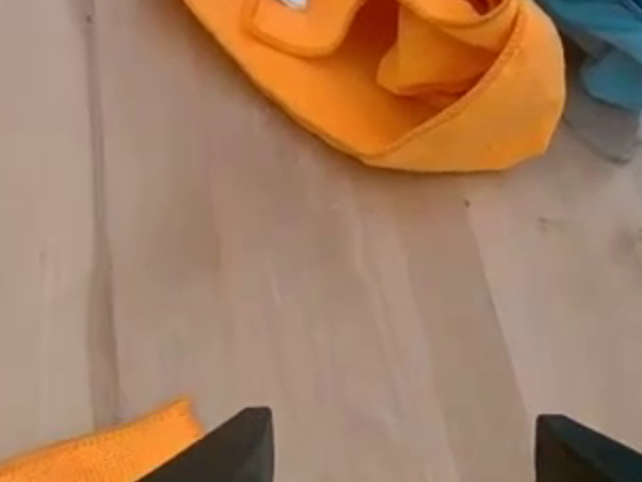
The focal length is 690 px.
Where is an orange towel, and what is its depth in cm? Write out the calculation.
Pixel: (379, 24)
Opposite edges: (226, 50), (560, 50)
Span in pixels = 560 - 226 = 334 px
Real span ≈ 16.4 cm
Depth = focal length × real span / span in pixels = 690 × 16.4 / 334 = 33.9 cm
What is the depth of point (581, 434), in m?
0.096
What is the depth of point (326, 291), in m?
0.312
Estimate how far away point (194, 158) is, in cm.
31.5
